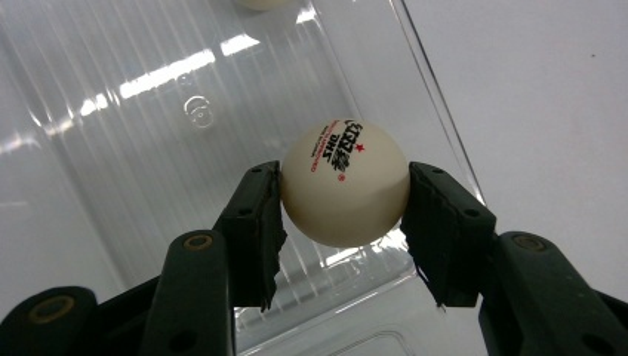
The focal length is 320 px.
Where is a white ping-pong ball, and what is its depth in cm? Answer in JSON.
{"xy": [344, 184], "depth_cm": 8.7}
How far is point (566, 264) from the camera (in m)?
0.06
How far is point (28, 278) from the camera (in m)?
0.16
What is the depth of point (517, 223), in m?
0.18
